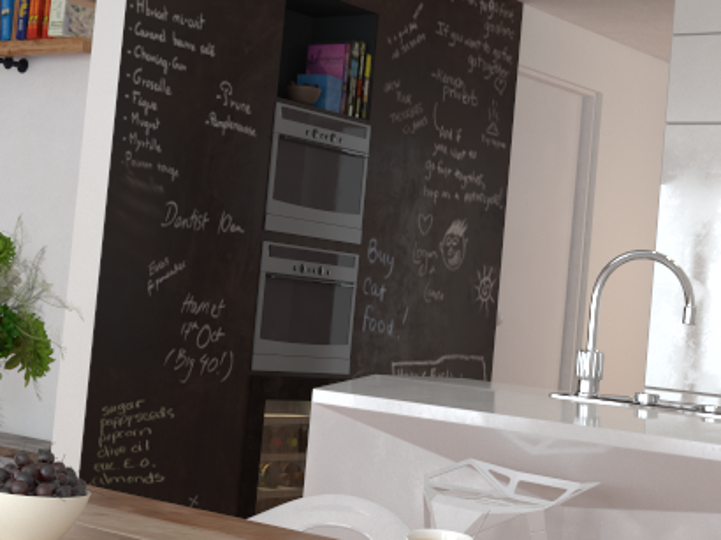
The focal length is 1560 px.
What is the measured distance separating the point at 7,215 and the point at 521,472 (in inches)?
121

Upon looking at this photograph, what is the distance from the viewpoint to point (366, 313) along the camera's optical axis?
241 inches

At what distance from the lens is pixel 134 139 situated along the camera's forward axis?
198 inches

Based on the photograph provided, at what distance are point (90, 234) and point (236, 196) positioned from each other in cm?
66

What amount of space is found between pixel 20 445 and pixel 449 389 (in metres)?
2.03

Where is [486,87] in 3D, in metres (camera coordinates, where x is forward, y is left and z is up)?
(6.75, -0.54, 0.79)

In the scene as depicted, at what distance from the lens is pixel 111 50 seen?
4.98m

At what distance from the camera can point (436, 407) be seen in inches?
145

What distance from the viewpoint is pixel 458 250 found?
664 centimetres

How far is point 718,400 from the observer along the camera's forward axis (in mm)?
5322

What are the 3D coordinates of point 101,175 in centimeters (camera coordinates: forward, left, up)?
(496, 83, 31)

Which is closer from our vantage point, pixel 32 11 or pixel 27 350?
pixel 27 350

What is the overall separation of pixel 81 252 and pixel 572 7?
116 inches

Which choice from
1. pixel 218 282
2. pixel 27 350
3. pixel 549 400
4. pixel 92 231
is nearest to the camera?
pixel 27 350

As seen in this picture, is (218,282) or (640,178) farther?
(640,178)

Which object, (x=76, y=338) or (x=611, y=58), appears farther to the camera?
(x=611, y=58)

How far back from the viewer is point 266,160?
219 inches

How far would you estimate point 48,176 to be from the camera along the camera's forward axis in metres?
5.89

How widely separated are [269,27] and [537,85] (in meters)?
2.09

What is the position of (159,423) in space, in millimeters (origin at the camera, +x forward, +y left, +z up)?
(5198, 674, -511)

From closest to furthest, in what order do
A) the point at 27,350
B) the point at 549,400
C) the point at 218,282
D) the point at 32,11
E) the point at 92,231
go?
the point at 27,350 → the point at 549,400 → the point at 92,231 → the point at 218,282 → the point at 32,11

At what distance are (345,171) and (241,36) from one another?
78cm

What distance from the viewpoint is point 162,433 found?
17.1 feet
